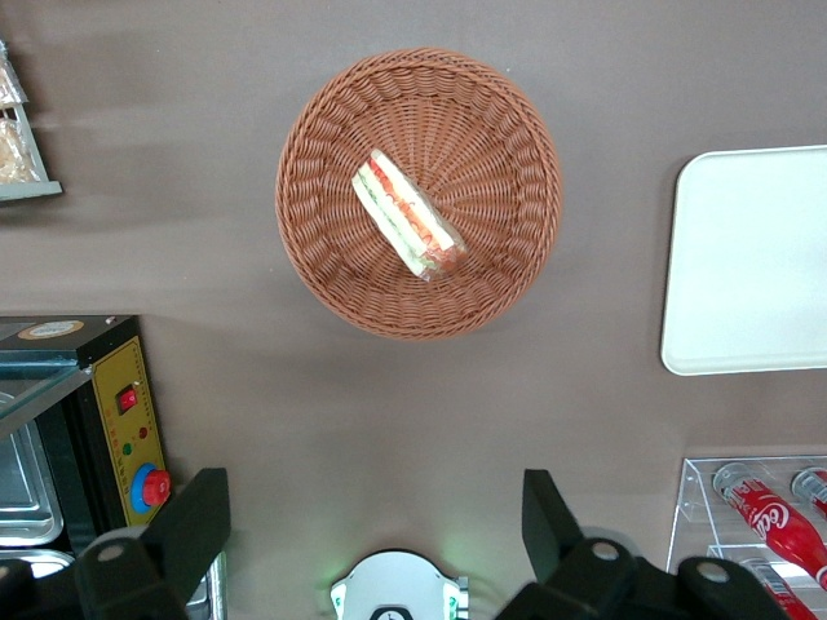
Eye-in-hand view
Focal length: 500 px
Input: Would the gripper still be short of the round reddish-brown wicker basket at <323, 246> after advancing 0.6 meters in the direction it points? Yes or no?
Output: no
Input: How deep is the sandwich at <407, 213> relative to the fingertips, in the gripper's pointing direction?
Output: 33.6 centimeters
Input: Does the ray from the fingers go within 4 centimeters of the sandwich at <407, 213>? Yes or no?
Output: no
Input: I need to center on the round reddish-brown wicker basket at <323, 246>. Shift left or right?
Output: left
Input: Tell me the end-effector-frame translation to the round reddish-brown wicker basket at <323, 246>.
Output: left 9.1 centimeters, up 6.4 centimeters, forward 41.9 centimeters
